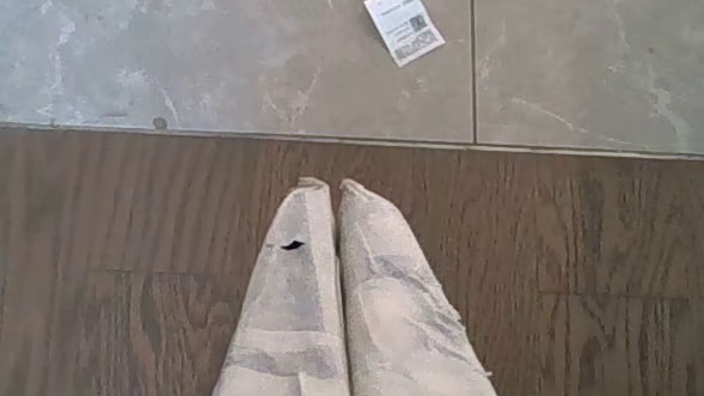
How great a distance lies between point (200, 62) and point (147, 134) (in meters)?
0.09

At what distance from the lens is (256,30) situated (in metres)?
0.76

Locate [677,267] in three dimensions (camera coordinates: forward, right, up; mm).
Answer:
(724, 286, -63)

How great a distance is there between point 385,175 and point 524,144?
134 millimetres

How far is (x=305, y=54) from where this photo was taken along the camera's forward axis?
2.490 ft

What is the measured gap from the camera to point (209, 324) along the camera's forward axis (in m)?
0.66

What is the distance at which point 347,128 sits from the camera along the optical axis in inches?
29.03

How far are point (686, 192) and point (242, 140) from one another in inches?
16.12

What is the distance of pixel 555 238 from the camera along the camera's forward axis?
72.1 centimetres

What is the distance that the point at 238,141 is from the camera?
721 millimetres

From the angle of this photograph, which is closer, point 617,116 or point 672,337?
point 672,337

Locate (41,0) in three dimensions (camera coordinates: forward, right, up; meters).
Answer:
(0.752, -0.309, 0.196)

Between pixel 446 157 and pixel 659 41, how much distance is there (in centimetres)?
24.4

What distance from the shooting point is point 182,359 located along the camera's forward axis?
2.118ft

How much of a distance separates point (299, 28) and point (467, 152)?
0.20 meters

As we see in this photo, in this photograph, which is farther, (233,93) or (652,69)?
(652,69)

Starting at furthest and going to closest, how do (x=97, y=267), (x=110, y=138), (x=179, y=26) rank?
(x=179, y=26)
(x=110, y=138)
(x=97, y=267)

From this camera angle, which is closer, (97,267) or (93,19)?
(97,267)

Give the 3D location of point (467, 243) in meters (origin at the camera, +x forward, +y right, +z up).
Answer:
(0.712, 0.101, -0.042)

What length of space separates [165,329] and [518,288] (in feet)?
1.02

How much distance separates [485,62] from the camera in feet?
2.54

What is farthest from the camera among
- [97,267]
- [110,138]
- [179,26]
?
[179,26]

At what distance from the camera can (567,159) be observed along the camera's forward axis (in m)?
0.75
